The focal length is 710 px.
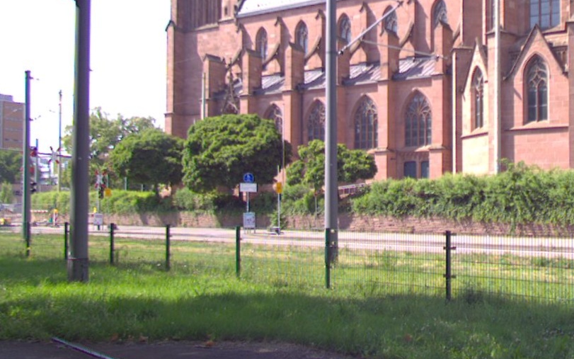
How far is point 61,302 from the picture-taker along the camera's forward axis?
1114 centimetres

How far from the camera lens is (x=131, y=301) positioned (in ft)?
34.7

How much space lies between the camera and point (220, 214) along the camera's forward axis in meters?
52.8

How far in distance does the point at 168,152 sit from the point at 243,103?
968 centimetres

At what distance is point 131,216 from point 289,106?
16107 millimetres

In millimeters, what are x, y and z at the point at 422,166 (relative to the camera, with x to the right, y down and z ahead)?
(11033, -1014, 56376)

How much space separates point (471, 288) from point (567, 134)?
29411 mm

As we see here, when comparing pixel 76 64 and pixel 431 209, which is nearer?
pixel 76 64

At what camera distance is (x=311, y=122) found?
63.5 meters

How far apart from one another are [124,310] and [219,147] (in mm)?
40660

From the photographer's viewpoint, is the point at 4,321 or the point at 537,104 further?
the point at 537,104

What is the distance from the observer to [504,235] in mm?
33888

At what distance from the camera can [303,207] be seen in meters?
45.8

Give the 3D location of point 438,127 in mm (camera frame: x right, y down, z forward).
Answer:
(11792, -3994, 53799)

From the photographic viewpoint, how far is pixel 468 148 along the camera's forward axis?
44.1 m

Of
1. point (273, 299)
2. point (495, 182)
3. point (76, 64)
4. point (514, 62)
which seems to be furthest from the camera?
point (514, 62)

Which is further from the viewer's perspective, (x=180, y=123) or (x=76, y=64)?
(x=180, y=123)

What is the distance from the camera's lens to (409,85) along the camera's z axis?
5697cm

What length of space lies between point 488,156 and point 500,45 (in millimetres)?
6452

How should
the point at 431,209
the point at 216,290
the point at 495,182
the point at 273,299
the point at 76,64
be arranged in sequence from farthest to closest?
the point at 431,209
the point at 495,182
the point at 76,64
the point at 216,290
the point at 273,299

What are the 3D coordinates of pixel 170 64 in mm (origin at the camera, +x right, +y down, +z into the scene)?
(-12251, -12097, 80400)

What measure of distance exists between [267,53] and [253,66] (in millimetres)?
5104

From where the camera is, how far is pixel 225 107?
6943 cm
